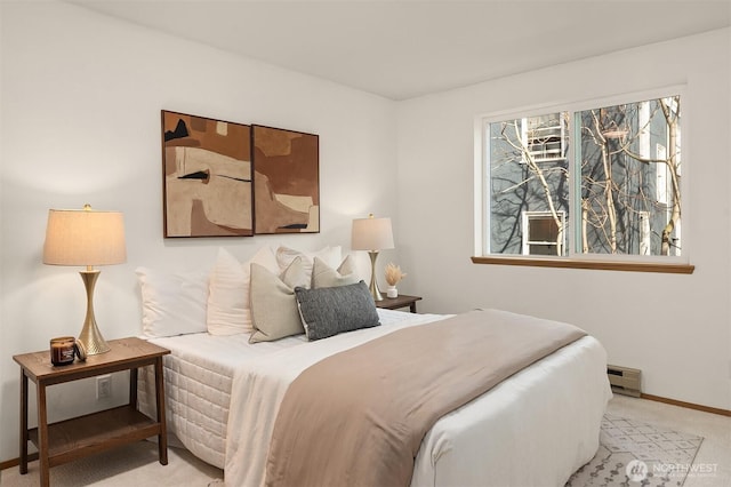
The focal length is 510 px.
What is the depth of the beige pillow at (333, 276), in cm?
326.6
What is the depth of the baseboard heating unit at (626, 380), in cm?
370.3
